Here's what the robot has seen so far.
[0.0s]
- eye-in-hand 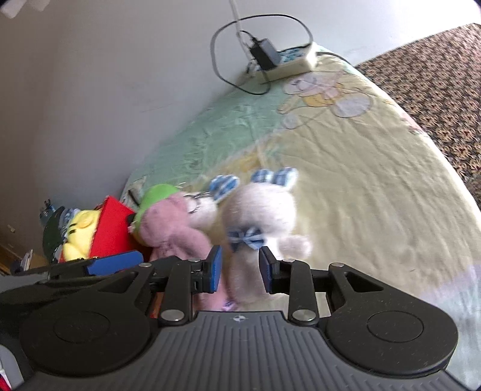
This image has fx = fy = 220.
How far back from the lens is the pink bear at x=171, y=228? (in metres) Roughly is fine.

Around 0.24 m.

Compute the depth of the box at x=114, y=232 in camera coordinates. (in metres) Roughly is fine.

Around 0.30 m.

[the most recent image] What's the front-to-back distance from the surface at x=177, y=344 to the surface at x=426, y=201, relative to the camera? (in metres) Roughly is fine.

Around 0.11 m.

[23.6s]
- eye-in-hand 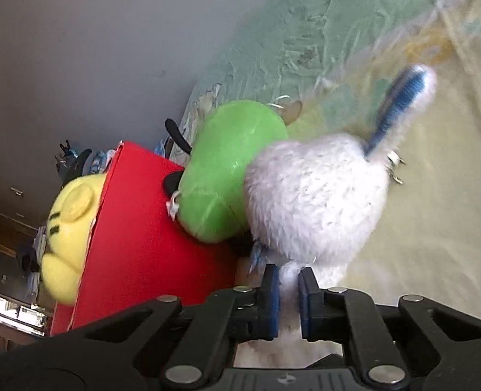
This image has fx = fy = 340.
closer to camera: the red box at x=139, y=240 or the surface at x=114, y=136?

The red box at x=139, y=240.

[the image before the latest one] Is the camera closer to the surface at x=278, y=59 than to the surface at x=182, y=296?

No.

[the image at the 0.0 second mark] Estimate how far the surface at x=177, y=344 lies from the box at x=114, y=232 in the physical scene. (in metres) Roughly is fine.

Around 0.32 m.

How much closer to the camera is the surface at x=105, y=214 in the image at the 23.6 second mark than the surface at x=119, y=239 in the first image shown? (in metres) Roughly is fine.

0.06 m.

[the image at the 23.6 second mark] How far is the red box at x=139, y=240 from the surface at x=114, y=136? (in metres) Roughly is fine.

Around 0.79 m.

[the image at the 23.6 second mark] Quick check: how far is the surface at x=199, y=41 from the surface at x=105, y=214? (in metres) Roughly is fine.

Around 0.47 m.

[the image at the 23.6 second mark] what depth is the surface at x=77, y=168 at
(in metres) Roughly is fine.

Around 0.86 m.

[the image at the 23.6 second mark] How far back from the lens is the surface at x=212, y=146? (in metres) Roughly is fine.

Around 0.25 m.

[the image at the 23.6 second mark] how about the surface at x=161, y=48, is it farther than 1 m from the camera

No.

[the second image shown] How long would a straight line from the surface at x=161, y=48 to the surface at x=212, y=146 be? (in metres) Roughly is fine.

Around 0.48 m.

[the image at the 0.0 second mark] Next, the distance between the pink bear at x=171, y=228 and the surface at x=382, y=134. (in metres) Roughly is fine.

Around 0.27 m.

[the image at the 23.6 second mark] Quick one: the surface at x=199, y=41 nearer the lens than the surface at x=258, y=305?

No.

